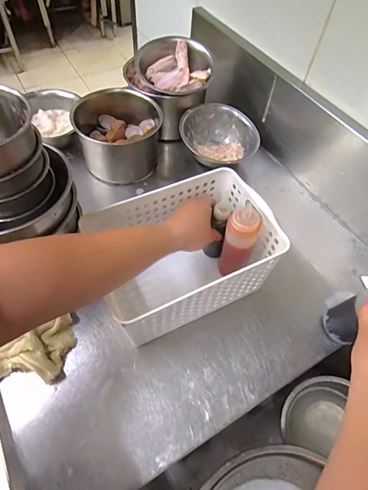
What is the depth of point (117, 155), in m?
0.623
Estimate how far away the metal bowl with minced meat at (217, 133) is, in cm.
72.1
